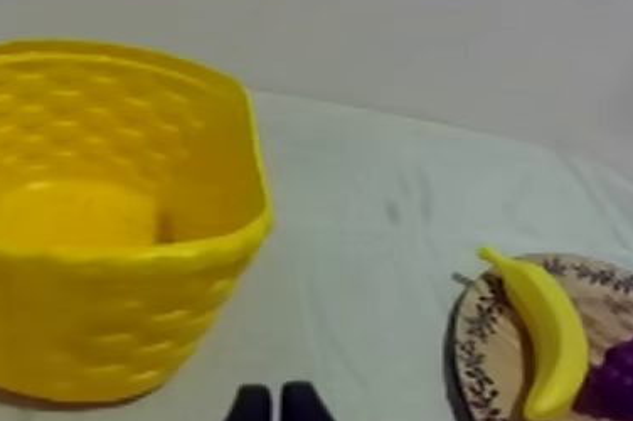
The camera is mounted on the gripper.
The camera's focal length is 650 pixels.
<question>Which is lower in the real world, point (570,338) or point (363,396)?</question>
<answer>point (363,396)</answer>
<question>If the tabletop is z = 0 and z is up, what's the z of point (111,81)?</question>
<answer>roughly 86 millimeters</answer>
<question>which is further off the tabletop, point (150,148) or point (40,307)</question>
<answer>point (40,307)</answer>
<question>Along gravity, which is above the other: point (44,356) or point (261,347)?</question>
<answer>point (44,356)</answer>
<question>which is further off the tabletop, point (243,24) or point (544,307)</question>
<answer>point (243,24)</answer>
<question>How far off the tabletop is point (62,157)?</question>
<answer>roughly 28 millimeters</answer>
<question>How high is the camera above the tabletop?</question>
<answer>roughly 283 millimeters</answer>
